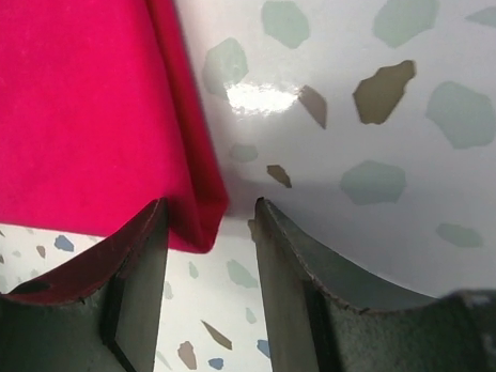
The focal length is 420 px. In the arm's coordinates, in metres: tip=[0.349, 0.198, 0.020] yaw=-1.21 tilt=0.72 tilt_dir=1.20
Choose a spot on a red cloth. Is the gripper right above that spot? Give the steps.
Red cloth: pixel (25, 53)
Going straight down, the gripper lands at: (213, 207)
Error right in the picture ≈ -0.086 m
Error up in the picture ≈ 0.047 m
Picture right, in the arm's axes = (cos(yaw), sin(yaw)) = (cos(-1.21), sin(-1.21)) = (0.353, -0.936)
Picture up, in the arm's axes = (-sin(yaw), cos(yaw)) = (0.936, 0.353)
Move = error right × picture right + error up × picture up = -0.086 × (0.353, -0.936) + 0.047 × (0.936, 0.353) = (0.014, 0.097) m
New position = tip + move = (0.349, 0.198) + (0.014, 0.097) = (0.363, 0.295) m
Distance to move = √(0.014² + 0.097²) = 0.098 m
Lined up (within 0.02 m)? 0.098 ≥ 0.02, so no
